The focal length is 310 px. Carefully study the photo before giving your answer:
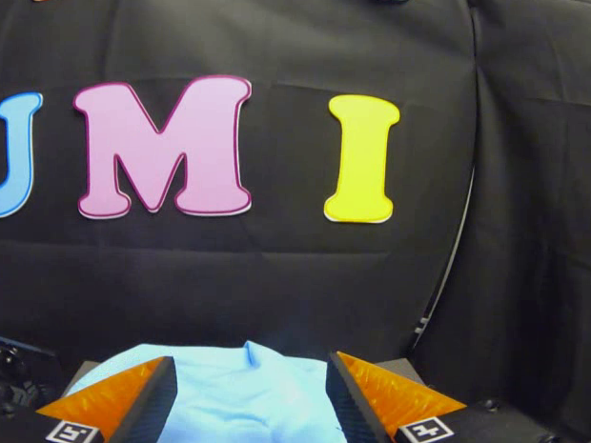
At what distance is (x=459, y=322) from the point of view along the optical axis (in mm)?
706

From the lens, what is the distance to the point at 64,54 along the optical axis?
0.433 m

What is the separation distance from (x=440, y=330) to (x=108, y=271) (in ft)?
2.838

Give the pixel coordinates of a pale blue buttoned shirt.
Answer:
[248,434]

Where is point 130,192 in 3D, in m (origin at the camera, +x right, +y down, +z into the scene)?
(-0.323, -0.067, 0.551)

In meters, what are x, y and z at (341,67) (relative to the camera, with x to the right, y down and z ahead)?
(0.107, -0.369, 0.577)

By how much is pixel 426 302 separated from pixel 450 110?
57.2cm

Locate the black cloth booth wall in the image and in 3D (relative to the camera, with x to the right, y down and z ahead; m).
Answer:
(209, 273), at (-0.178, 0.126, 0.625)

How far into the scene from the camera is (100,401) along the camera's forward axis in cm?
8.0

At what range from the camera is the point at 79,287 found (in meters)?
0.557

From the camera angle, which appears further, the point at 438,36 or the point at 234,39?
the point at 438,36

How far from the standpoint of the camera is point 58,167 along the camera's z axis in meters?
0.494

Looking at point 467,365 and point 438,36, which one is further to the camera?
point 467,365

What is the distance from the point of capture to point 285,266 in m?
0.661

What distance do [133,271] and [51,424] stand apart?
0.599 meters

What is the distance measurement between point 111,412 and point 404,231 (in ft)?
2.328

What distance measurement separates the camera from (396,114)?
622 millimetres

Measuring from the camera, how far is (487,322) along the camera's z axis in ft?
2.058

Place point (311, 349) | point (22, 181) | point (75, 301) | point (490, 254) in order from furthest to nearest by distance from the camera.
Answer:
point (311, 349), point (490, 254), point (75, 301), point (22, 181)
